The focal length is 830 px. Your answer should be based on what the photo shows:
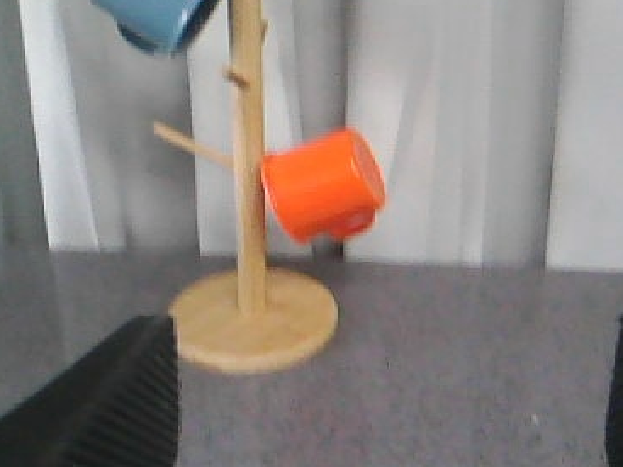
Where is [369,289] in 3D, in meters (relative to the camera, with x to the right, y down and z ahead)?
(0.049, 0.048, 0.714)

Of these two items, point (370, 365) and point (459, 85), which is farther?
point (459, 85)

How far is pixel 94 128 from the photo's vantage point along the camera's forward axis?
0.744 meters

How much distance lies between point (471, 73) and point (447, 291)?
0.185 meters

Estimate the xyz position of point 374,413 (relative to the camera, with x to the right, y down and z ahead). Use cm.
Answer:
(4.3, 12.2, 57.6)

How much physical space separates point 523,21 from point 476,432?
12.29 inches

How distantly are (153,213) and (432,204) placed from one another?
258 mm

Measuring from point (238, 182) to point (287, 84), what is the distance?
112mm

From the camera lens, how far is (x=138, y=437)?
3.96 inches

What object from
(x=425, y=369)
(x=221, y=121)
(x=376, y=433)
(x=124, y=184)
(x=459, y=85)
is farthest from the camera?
(x=124, y=184)

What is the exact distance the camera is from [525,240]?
73.6cm

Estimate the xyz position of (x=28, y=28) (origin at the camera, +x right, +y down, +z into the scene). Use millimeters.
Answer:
(-226, -165, 689)

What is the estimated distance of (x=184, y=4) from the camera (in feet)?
1.786

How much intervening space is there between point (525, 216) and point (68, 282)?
0.394 meters

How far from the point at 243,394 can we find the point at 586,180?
32.8 centimetres

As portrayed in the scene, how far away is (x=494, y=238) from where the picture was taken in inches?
28.91

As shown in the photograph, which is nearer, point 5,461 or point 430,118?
point 5,461

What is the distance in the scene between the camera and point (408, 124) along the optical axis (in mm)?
685

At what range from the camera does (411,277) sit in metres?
0.729

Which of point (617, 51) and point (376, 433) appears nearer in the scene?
point (376, 433)

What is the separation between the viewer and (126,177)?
0.773 m

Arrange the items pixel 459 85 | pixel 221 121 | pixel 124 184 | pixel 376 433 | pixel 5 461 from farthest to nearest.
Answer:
pixel 124 184 > pixel 221 121 > pixel 459 85 > pixel 376 433 > pixel 5 461

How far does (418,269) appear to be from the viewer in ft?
2.429
